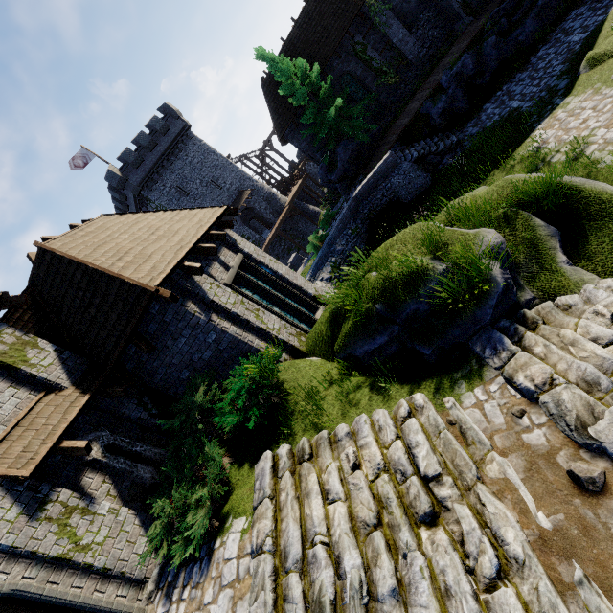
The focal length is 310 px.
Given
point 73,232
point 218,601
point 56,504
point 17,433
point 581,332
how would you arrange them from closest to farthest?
point 218,601, point 581,332, point 56,504, point 17,433, point 73,232

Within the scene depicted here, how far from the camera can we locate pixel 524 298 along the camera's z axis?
19.0 feet

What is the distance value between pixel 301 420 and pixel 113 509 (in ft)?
13.5

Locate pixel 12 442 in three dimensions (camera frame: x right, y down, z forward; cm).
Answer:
(-575, 267, 600)

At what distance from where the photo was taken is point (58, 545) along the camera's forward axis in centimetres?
534

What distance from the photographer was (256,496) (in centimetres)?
512

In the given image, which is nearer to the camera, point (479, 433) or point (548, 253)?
point (479, 433)

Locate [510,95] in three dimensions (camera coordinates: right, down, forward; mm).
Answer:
(9489, -9846, 14289)

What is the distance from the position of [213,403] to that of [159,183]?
33.8 metres

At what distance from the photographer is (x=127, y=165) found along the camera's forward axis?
105ft

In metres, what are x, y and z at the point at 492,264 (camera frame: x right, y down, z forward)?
(3.21, -0.72, 5.28)

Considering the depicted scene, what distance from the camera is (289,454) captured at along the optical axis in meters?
5.44

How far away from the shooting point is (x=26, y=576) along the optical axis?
16.3 feet

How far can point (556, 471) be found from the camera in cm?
357

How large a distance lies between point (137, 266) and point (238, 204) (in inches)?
1250

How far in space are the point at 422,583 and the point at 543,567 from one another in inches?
47.9

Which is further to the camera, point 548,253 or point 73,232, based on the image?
point 73,232

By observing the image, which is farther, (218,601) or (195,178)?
(195,178)

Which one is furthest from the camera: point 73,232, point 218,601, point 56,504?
point 73,232

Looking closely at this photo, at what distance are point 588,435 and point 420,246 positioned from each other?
4.24m

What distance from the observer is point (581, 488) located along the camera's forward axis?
331 centimetres

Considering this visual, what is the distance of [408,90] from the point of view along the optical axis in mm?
22062

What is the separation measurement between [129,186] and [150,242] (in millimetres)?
29266
